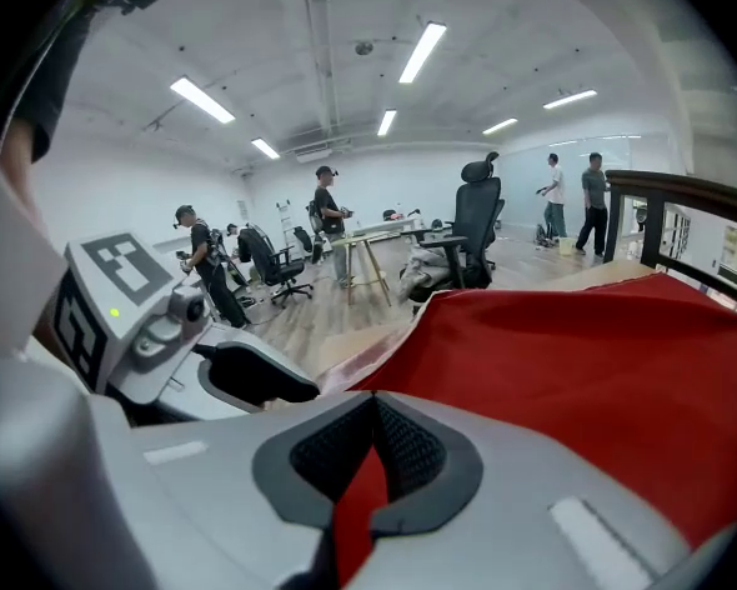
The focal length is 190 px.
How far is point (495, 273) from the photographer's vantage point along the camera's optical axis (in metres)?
2.319

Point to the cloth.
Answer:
(572, 371)

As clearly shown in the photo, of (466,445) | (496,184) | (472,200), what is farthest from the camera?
(472,200)

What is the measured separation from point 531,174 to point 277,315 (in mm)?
6877

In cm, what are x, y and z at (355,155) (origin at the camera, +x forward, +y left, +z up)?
(489.6, 40.3, 411.4)

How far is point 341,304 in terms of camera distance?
2321mm

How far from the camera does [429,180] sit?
16.942ft

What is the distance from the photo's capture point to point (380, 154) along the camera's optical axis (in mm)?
4901

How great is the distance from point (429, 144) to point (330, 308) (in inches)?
228.81

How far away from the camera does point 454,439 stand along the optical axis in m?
0.064

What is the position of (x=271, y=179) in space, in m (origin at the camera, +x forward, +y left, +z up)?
(5.015, 2.989, 3.580)

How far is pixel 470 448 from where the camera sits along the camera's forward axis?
0.193ft

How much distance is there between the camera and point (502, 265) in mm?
2486

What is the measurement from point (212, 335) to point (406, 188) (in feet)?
20.346

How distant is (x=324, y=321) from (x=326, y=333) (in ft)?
0.817

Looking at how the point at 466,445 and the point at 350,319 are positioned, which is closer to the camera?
the point at 466,445

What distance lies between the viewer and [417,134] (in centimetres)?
455.4

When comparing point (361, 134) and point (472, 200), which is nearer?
point (472, 200)
